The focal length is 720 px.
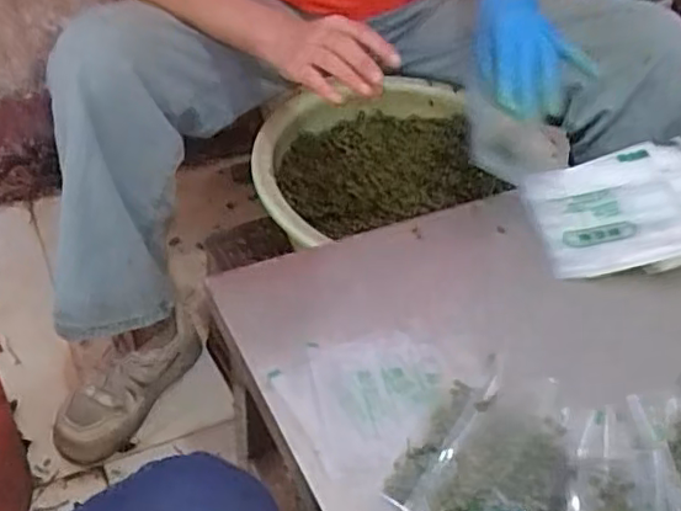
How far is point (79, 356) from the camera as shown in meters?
1.11

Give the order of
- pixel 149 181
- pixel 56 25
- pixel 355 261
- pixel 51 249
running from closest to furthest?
pixel 355 261 → pixel 149 181 → pixel 56 25 → pixel 51 249

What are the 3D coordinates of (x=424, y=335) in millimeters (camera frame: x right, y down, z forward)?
(69, 66, 594)

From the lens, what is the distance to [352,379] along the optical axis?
0.55 meters

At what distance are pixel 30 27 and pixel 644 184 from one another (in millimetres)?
985

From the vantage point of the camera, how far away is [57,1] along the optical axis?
1180 millimetres

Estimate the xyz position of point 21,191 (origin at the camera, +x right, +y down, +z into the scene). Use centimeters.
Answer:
(-60.9, -12.2, 136.2)

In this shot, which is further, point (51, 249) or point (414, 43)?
point (51, 249)

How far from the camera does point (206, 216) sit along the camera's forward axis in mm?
1404

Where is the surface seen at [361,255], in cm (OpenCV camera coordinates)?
(1.9, 0.0, 65.1)

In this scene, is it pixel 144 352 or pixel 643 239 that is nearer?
pixel 643 239

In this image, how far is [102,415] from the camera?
0.96m

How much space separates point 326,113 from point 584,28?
0.36 metres

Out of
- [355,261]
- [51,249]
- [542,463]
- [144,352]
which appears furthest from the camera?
[51,249]

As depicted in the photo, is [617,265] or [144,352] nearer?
[617,265]

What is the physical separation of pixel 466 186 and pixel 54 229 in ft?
2.64

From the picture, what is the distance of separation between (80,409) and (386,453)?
617 millimetres

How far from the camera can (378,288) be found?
0.62 m

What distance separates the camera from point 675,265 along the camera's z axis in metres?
0.66

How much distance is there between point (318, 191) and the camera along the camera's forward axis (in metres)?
0.89

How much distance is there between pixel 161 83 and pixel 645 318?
22.43 inches

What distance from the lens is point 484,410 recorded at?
48.5 centimetres

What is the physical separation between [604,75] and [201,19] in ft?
1.78
